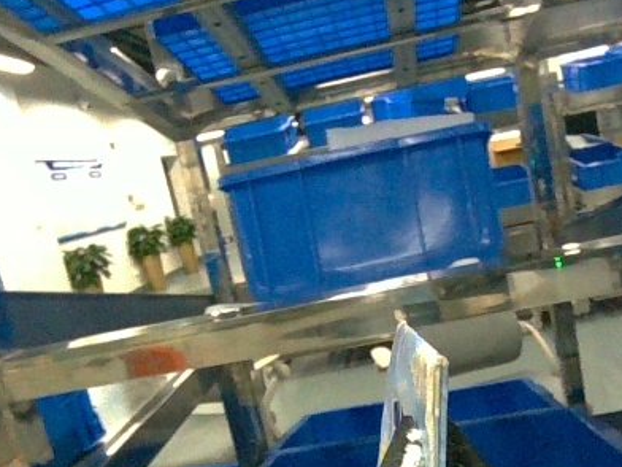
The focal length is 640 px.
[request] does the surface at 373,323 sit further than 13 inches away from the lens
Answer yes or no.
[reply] Yes.
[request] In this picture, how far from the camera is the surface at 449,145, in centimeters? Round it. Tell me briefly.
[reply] From the viewpoint of this photo, the surface at 449,145 is 79 centimeters away.
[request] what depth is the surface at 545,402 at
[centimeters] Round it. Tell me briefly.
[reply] From where the picture was taken, the surface at 545,402 is about 100 centimeters away.
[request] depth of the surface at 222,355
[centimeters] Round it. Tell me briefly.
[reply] The camera sees the surface at 222,355 at a depth of 55 centimeters.
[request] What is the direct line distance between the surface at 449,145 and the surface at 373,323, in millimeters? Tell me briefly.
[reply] The 3D distance between the surface at 449,145 and the surface at 373,323 comes to 344 millimeters.
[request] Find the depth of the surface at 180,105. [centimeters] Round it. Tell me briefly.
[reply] The surface at 180,105 lies at roughly 121 centimeters from the camera.
